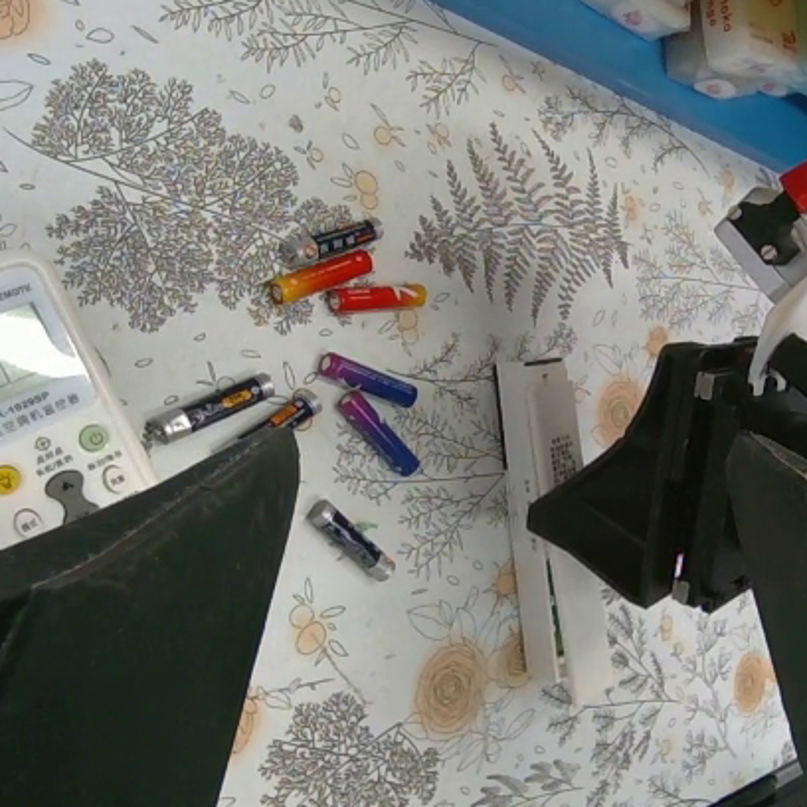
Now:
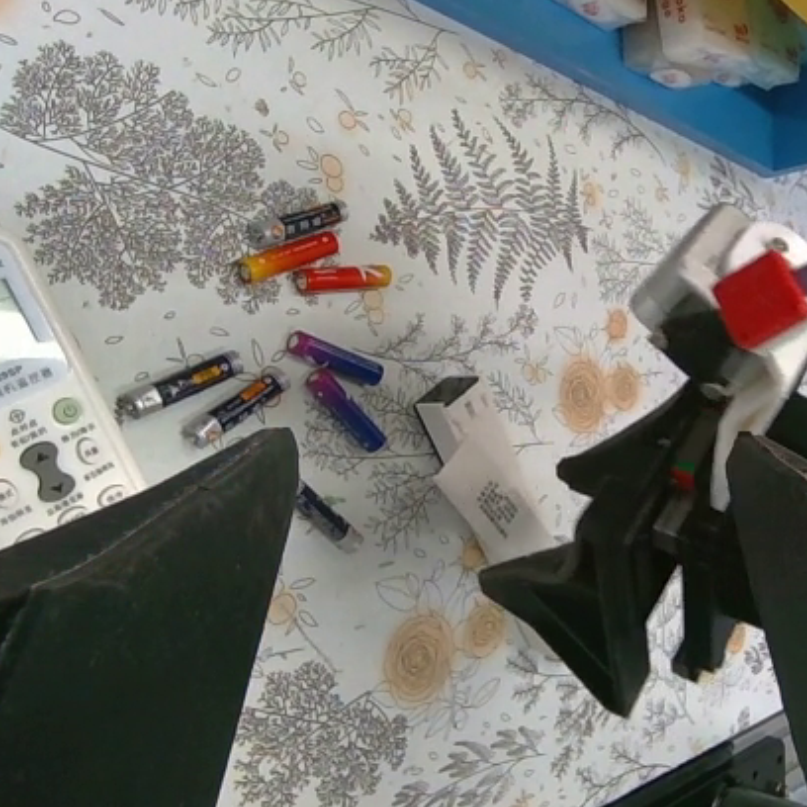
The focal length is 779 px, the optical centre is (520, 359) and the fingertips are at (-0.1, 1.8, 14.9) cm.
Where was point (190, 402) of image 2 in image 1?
[220, 426]
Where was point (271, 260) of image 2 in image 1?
[304, 280]
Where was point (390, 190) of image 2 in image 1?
[426, 207]
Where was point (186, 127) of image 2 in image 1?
[219, 145]
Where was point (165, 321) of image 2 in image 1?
[195, 343]
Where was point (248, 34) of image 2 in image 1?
[283, 50]
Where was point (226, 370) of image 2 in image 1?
[257, 394]
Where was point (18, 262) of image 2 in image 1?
[46, 285]
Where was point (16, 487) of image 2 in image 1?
[41, 517]
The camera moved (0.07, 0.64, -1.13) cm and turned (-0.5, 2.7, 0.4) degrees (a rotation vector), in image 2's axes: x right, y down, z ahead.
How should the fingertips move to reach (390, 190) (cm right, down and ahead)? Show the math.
In image 1: (426, 207)
Lens distortion: small, but the point shifts too little to triangulate reliably
Depth: about 35.7 cm
Right of the camera = (x - centre x) * depth / focal length = (390 - 520) * 35.7 / 779 = -6.0 cm
Down from the camera = (y - centre y) * depth / focal length = (190 - 359) * 35.7 / 779 = -7.7 cm
From the fingertips = (right, down, depth) - fingertips = (-6.0, -7.7, 35.7) - (-0.1, 1.8, 14.9) = (-5.9, -9.5, 20.8) cm
If I closed now, would that point be between the fingertips? no
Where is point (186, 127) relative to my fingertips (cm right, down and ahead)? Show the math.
In image 1: (219, 145)
Lens distortion: small
Without the rotation = (219, 145) rotated by (0.5, -2.7, -0.4) degrees = (174, 136)
Disparity in x = 174 - 186 = -12 px
Pixels from centre = 174 - 520 = -346 px
Depth = (focal length * move right - pixels from centre * move ahead) / disparity = (779 * 0.07 - (-346) * (-1.13)) / (-12) = (54.53 - 390.98) / (-12) = -336.45 / (-12) = 28.0 cm
Right of the camera = (x - centre x) * depth / focal length = (186 - 520) * 28.0 / 779 = -12.0 cm
Down from the camera = (y - centre y) * depth / focal length = (127 - 359) * 28.0 / 779 = -8.3 cm
From the fingertips = (right, down, depth) - fingertips = (-12.0, -8.3, 28.0) - (-0.1, 1.8, 14.9) = (-11.9, -10.1, 13.1) cm
If I closed now, would that point be between the fingertips? no
